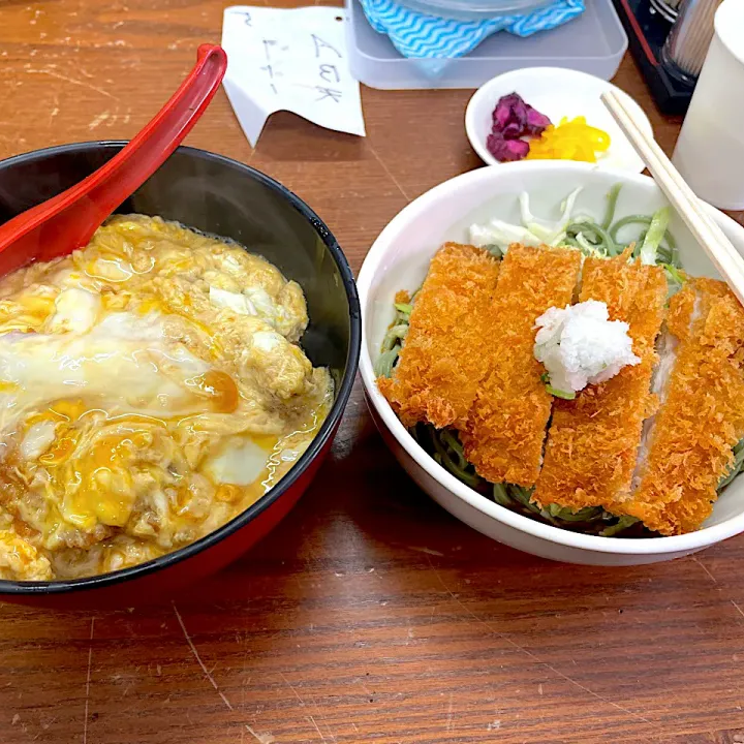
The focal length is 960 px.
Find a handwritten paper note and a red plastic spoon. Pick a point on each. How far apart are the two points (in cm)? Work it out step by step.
Handwritten paper note: pixel (289, 67), depth ≈ 49.1 cm
Red plastic spoon: pixel (79, 199), depth ≈ 33.7 cm
Offset in the image plane ≈ 11.6 cm
Depth offset = 49.1 − 33.7 = 15.4 cm
Straight-line distance = √(offset in the image plane² + depth offset²) = √(11.6² + 15.4²) = 19.3 cm
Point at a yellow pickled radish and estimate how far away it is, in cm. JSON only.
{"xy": [569, 142], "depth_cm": 45.9}
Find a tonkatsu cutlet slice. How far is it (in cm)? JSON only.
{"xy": [610, 402], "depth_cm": 33.6}
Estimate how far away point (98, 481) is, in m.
0.293
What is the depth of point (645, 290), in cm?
35.7
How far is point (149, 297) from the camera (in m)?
0.334
